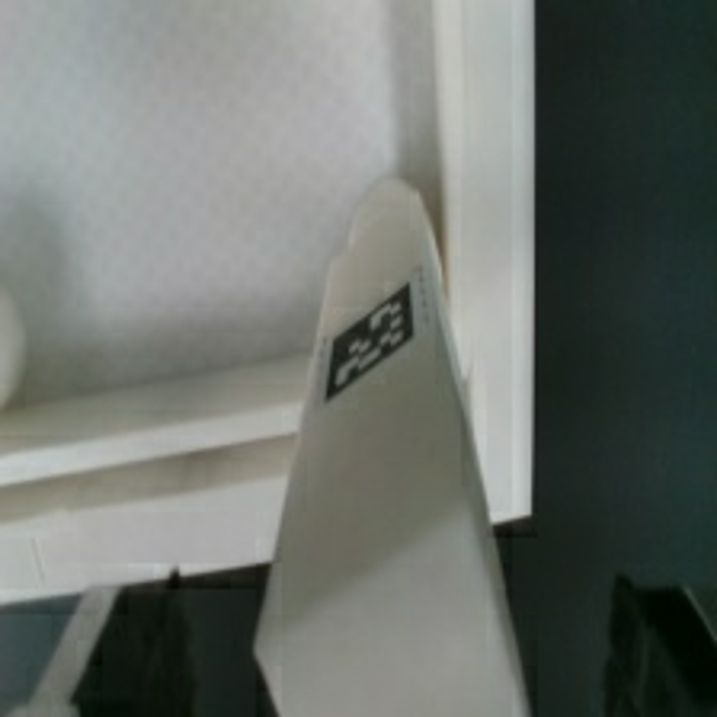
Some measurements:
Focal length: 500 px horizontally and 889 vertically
Between the spot at (520, 91) and the spot at (302, 267), the one that lies farther from the camera is the spot at (302, 267).
The Euclidean distance from the spot at (673, 177) to the spot at (222, 107) measures 169 mm.
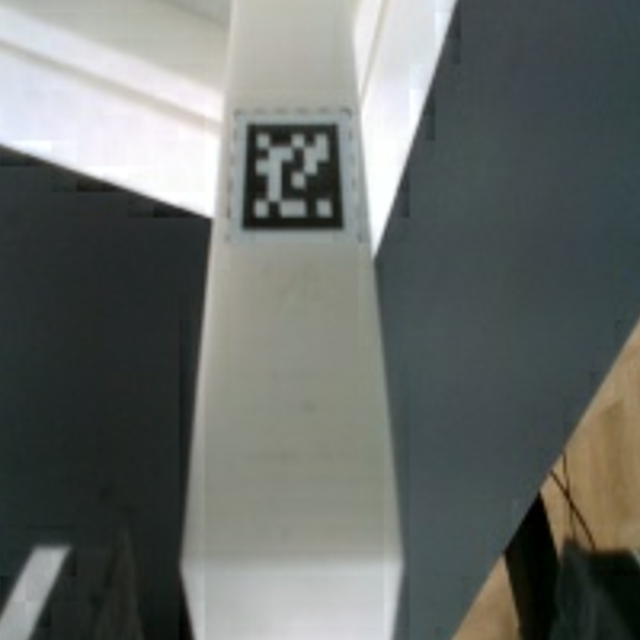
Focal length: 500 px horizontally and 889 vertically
Between the spot at (520, 334) and the spot at (478, 132), the one that lies farther from the camera is the spot at (520, 334).
The Euclidean distance from the spot at (62, 113) to the spot at (619, 219) measures 244 mm.
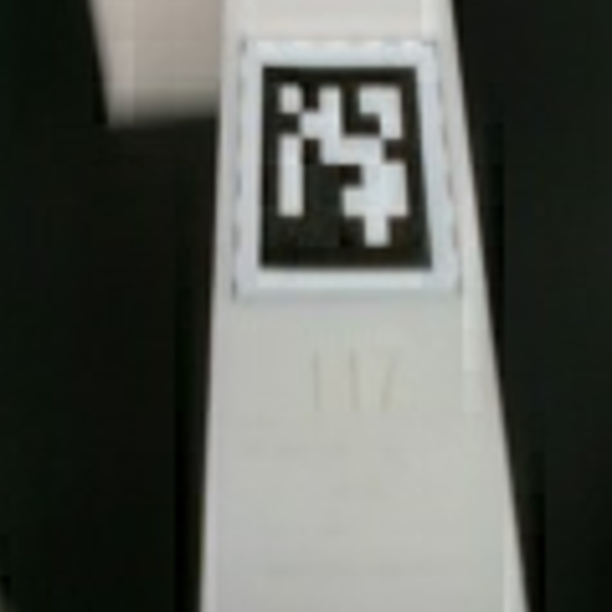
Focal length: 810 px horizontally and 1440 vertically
Between the spot at (38, 126) and the spot at (48, 486), the one that lies farther from the camera is the spot at (38, 126).
The Euclidean distance from the spot at (522, 300) to the spot at (95, 465) measures 97 mm.
